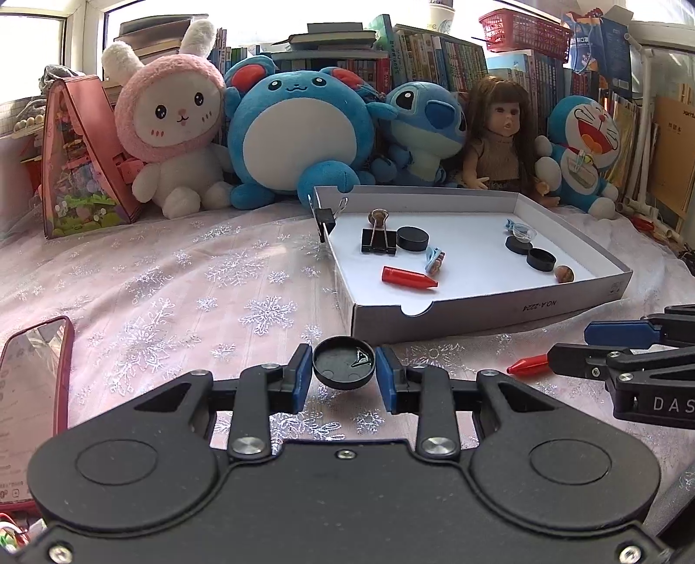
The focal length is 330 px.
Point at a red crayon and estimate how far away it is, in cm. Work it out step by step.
Pixel: (396, 277)
Endpoints: (382, 273), (437, 285)
Span in pixels = sqrt((437 - 382)^2 + (285 - 273)^2) = 56 px
True span ≈ 4.6 cm
Distance from the camera = focal length * true span / span in pixels = 330 * 4.6 / 56 = 27.1 cm
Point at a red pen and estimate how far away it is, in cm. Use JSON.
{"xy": [534, 365], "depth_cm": 17.6}
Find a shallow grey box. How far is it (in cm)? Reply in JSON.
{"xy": [387, 314], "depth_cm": 18.8}
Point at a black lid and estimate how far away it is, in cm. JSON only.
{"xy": [343, 361], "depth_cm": 16.3}
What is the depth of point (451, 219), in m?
0.393
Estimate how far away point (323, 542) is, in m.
0.036
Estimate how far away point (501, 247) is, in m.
0.338
